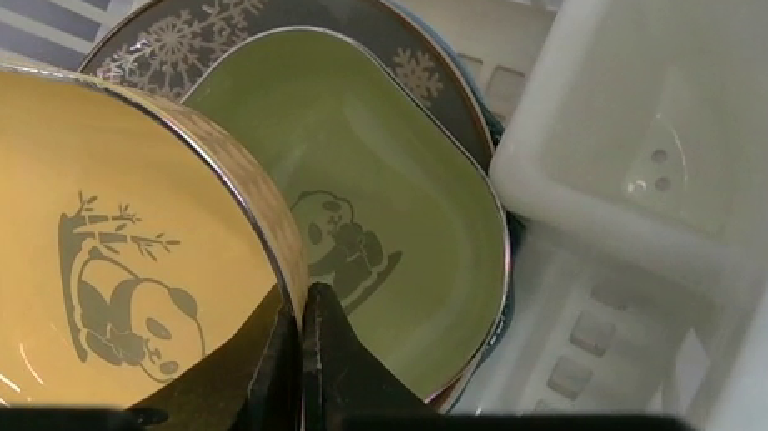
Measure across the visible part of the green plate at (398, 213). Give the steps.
Real size ≈ 13.6 cm
Edge pixels: (253, 41), (489, 342)
Size in the image = sqrt((489 - 253)^2 + (342 - 41)^2) = 382 px
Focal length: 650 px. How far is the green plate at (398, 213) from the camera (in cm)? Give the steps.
Depth = focal length * real size / size in the image = 650 * 13.6 / 382 = 23.1 cm
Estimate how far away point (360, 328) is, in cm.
24.1
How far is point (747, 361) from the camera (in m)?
0.116
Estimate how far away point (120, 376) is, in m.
0.189
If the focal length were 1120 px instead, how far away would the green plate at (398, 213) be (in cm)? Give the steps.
Depth = focal length * real size / size in the image = 1120 * 13.6 / 382 = 39.9 cm
